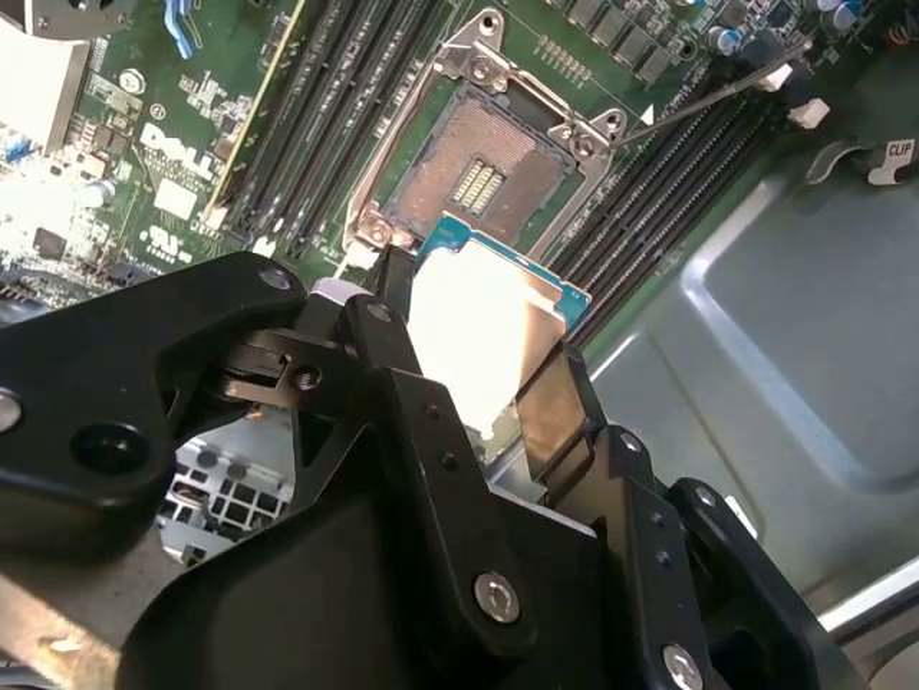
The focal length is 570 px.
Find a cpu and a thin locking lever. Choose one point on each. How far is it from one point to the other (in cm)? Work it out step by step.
Cpu: at (481, 324), depth ≈ 14.3 cm
Thin locking lever: at (730, 91), depth ≈ 16.0 cm
Offset in the image plane ≈ 9.8 cm
Depth offset = 16.0 - 14.3 = 1.7 cm
Straight-line distance = √(offset in the image plane² + depth offset²) = √(9.8² + 1.7²) = 9.9 cm
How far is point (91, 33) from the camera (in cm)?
15.1
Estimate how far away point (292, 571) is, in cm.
6.2
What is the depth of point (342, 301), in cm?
11.9
